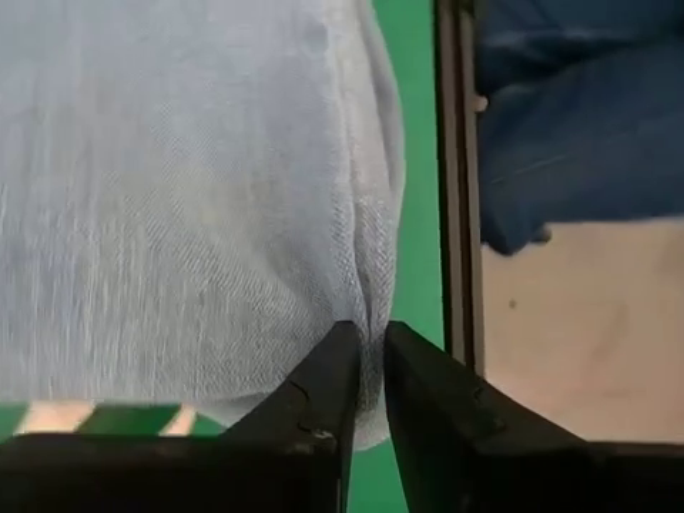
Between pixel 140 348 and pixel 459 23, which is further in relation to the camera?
pixel 459 23

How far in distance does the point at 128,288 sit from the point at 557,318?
1328mm

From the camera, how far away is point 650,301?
4.613 ft

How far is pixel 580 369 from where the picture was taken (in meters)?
1.298

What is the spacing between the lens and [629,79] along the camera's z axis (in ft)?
1.687

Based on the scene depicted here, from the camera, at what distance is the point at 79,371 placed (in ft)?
0.497

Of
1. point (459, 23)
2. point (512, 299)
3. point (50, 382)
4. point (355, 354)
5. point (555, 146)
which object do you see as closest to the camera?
point (355, 354)

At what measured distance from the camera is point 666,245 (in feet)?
4.727

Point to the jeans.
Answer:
(361,291)

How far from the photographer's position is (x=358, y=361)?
9.1 cm

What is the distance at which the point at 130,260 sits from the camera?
6.28 inches

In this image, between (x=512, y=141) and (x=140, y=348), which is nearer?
(x=140, y=348)

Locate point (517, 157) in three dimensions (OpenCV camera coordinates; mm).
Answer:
(182, -103, 492)

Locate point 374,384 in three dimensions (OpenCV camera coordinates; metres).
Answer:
(0.007, 0.028, 0.101)

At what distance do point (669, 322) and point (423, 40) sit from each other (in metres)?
1.519

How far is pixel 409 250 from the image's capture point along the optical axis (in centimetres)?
24.4

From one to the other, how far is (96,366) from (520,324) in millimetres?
1240

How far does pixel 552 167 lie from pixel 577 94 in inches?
3.60
